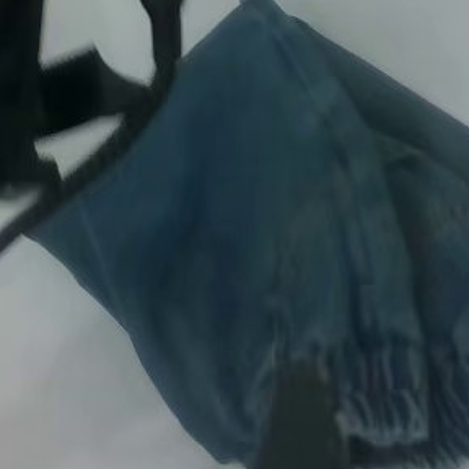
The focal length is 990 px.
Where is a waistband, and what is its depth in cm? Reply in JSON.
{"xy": [456, 144], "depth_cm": 56.1}
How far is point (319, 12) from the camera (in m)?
0.64
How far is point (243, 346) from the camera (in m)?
0.56
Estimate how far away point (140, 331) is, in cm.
58.0
